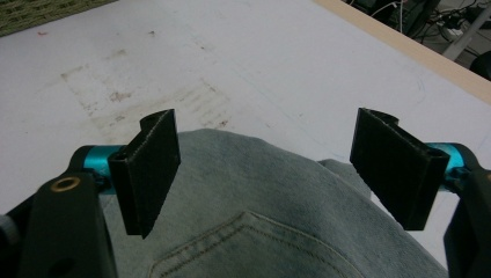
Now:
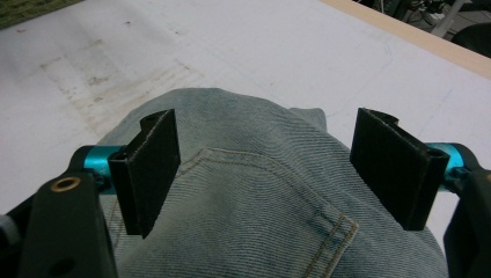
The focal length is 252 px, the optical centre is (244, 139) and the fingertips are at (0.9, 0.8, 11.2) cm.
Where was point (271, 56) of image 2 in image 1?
[300, 82]
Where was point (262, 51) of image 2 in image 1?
[291, 76]
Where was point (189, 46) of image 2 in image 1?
[215, 65]
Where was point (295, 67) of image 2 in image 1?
[325, 97]
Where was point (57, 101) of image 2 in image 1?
[77, 117]
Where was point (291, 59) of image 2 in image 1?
[320, 88]
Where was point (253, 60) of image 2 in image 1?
[281, 86]
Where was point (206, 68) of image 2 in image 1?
[233, 92]
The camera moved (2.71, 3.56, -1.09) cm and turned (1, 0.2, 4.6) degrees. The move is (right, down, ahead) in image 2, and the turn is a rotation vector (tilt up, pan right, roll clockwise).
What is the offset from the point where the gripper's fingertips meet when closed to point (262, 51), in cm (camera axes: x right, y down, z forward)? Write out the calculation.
Match in image 1: (291, 76)
Lens distortion: small
Corrected for the turn = (291, 76) rotated by (-1, -0.2, -4.6) degrees = (285, 77)
Parallax in y = 77 - 51 = 26 px
Pixels from centre = 77 - 139 = -62 px
Depth = (focal length · move down - pixels from centre · move ahead) / parallax = (252 · 3.56 - (-62) · (-1.09)) / 26 = (897.12 - 67.58) / 26 = 829.54 / 26 = 31.9 cm
Right of the camera = (x - centre x) · depth / focal length = (262 - 244) · 31.9 / 252 = 2.3 cm
Down from the camera = (y - centre y) · depth / focal length = (51 - 139) · 31.9 / 252 = -11.1 cm
From the fingertips = (right, down, depth) - fingertips = (2.3, -11.1, 31.9) - (0.9, 0.8, 11.2) = (1.4, -11.9, 20.7) cm
Between the fingers? no
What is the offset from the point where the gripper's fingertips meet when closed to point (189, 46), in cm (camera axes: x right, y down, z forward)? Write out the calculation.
Match in image 1: (215, 65)
Lens distortion: small
Corrected for the turn = (215, 65) rotated by (-1, -0.2, -4.6) degrees = (209, 72)
Parallax in y = 72 - 46 = 26 px
Pixels from centre = 72 - 139 = -67 px
Depth = (focal length · move down - pixels from centre · move ahead) / parallax = (252 · 3.56 - (-67) · (-1.09)) / 26 = (897.12 - 73.03) / 26 = 824.09 / 26 = 31.7 cm
Right of the camera = (x - centre x) · depth / focal length = (189 - 244) · 31.7 / 252 = -6.9 cm
Down from the camera = (y - centre y) · depth / focal length = (46 - 139) · 31.7 / 252 = -11.7 cm
From the fingertips = (right, down, depth) - fingertips = (-6.9, -11.7, 31.7) - (0.9, 0.8, 11.2) = (-7.8, -12.5, 20.5) cm
Between the fingers? no
